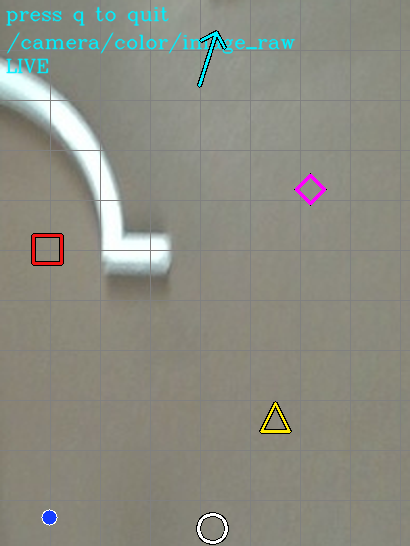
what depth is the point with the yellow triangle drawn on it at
approximately 12.6 inches
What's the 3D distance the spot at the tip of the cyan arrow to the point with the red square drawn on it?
approximately 4.6 inches
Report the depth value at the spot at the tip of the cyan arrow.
approximately 13.7 inches
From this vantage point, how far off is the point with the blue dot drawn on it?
approximately 12.3 inches
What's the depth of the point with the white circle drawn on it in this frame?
approximately 12.4 inches
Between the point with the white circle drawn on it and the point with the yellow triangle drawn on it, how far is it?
approximately 1.9 inches
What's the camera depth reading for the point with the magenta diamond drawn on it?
approximately 13.2 inches
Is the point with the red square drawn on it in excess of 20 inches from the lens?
no
